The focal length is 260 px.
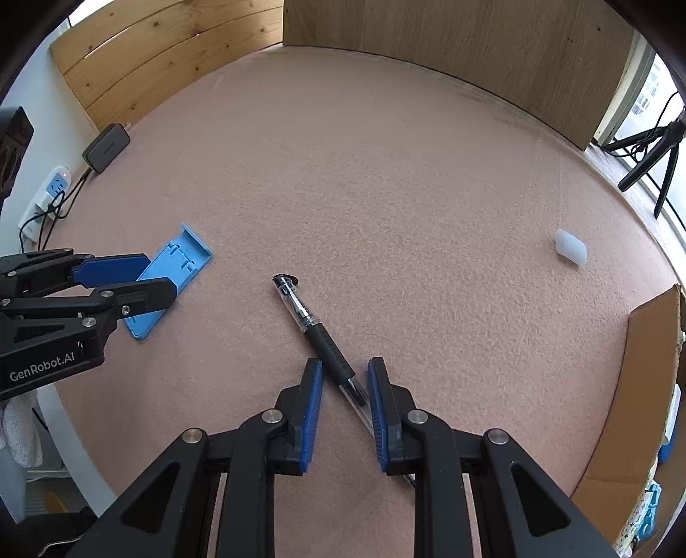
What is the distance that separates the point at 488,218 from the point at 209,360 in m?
0.198

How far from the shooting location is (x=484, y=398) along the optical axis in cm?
11.9

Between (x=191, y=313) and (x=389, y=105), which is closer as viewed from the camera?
(x=191, y=313)

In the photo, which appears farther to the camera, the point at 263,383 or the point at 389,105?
the point at 389,105

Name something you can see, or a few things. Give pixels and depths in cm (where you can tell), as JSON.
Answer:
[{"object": "cardboard box", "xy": [639, 386]}, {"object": "stand", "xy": [177, 262], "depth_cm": 14.6}, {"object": "small white eraser-like block", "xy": [570, 247]}]

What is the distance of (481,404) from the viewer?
0.387 feet

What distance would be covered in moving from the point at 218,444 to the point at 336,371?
65mm

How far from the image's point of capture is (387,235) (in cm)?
15.4

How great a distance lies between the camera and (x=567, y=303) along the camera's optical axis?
0.136 meters

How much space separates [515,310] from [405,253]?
7.6 centimetres

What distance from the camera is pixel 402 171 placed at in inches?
6.85

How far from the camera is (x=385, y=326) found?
134mm

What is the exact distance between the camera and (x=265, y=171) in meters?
0.177

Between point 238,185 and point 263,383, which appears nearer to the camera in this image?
point 263,383

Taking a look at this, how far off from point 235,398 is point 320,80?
338 millimetres

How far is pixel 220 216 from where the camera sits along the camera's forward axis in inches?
6.44

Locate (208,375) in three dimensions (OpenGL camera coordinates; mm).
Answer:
(-74, -42, -126)

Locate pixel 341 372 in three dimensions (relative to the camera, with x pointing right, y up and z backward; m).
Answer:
(-0.001, -0.035, -0.120)
